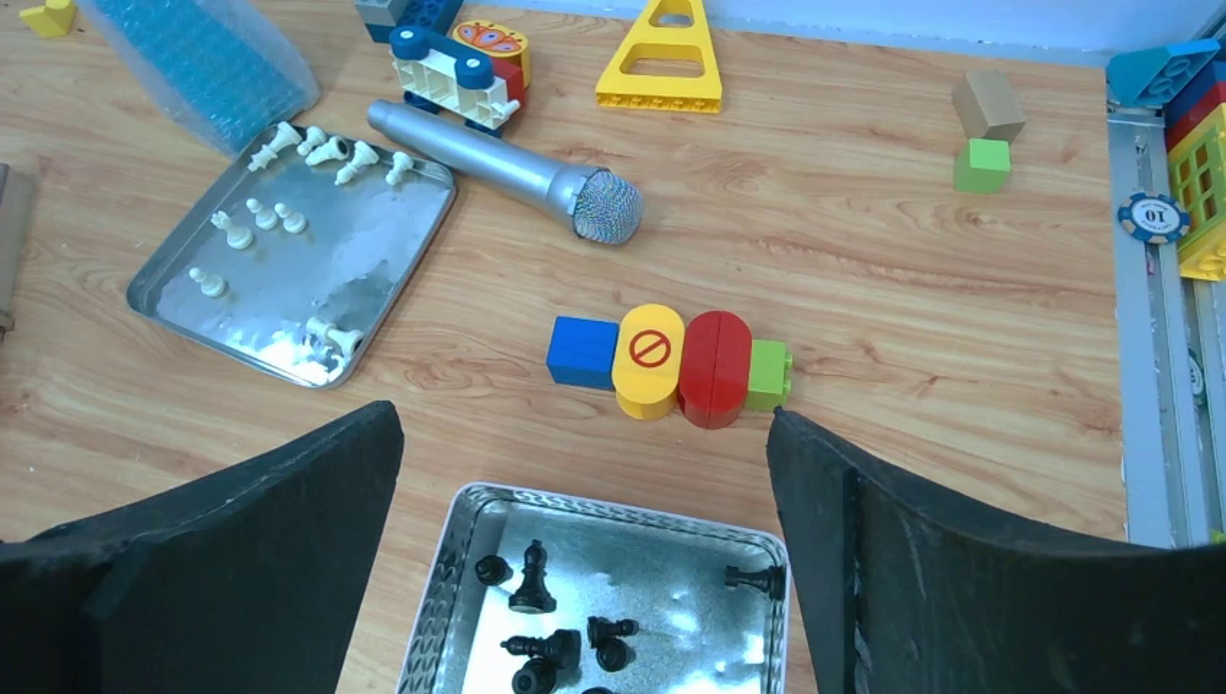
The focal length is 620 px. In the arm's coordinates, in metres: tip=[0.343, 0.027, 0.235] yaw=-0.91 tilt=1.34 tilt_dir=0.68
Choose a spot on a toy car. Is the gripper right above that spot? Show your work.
Toy car: at (456, 58)
Where the gripper would land: (632, 550)
Gap right in the image ≈ -0.122 m
Gap up in the image ≈ 0.342 m
Image right, in the arm's axes = (cos(yaw), sin(yaw)) = (cos(-0.91), sin(-0.91)) = (0.614, -0.790)
Image up, in the arm's axes = (-sin(yaw), cos(yaw)) = (0.790, 0.614)
Move = gap right · image right + gap up · image up = -0.122 · (0.614, -0.790) + 0.342 · (0.790, 0.614) = (0.195, 0.306) m
Target = tip + move = (0.343, 0.027) + (0.195, 0.306) = (0.538, 0.333) m
Length of the move = √(0.195² + 0.306²) = 0.363 m
Lined up (within 0.02 m)? 0.363 ≥ 0.02, so no
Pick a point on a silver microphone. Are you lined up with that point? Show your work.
Silver microphone: at (500, 165)
Where the gripper would land: (632, 550)
Gap right in the image ≈ -0.084 m
Gap up in the image ≈ 0.249 m
Image right, in the arm's axes = (cos(yaw), sin(yaw)) = (cos(-0.91), sin(-0.91)) = (0.614, -0.790)
Image up, in the arm's axes = (-sin(yaw), cos(yaw)) = (0.790, 0.614)
Move = gap right · image right + gap up · image up = -0.084 · (0.614, -0.790) + 0.249 · (0.790, 0.614) = (0.145, 0.219) m
Target = tip + move = (0.343, 0.027) + (0.145, 0.219) = (0.488, 0.246) m
Length of the move = √(0.145² + 0.219²) = 0.263 m
Lined up (within 0.02 m)? 0.263 ≥ 0.02, so no
